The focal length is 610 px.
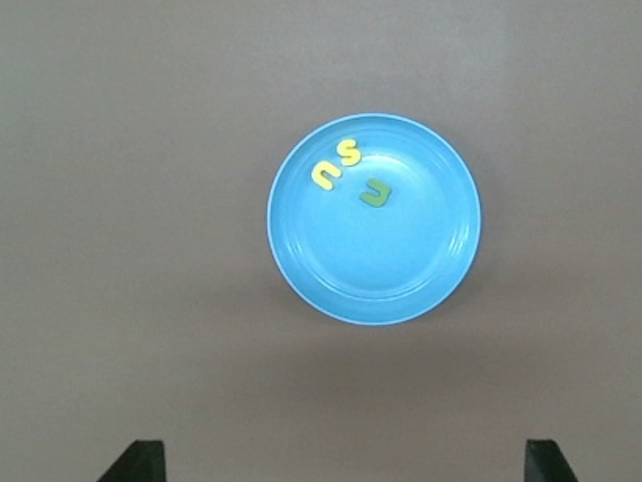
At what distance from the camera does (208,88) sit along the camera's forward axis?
1.915 feet

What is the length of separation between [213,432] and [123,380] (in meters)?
0.104

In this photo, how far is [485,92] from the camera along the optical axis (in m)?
0.554

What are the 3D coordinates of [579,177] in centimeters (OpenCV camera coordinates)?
(24.6, -6.0, 55.5)

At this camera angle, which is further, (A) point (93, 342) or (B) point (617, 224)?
(A) point (93, 342)

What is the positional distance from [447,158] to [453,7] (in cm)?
14.0

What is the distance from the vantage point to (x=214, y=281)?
61.3 cm

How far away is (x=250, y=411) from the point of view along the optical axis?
2.066 ft

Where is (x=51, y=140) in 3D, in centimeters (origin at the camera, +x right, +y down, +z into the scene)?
(-25.7, -9.6, 61.0)

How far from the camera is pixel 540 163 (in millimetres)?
558

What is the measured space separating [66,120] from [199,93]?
130 mm

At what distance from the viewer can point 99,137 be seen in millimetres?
603

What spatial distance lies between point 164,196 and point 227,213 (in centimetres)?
6.3

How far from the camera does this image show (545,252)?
57.1 cm

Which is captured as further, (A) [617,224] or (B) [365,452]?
(B) [365,452]

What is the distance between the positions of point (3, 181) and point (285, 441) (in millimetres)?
376

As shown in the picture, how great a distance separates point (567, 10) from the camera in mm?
533

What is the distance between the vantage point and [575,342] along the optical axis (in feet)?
1.905

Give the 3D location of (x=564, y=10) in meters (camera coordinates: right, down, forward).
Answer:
(0.223, -0.212, 0.533)

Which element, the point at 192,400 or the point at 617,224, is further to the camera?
the point at 192,400

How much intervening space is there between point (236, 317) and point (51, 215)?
0.206 meters
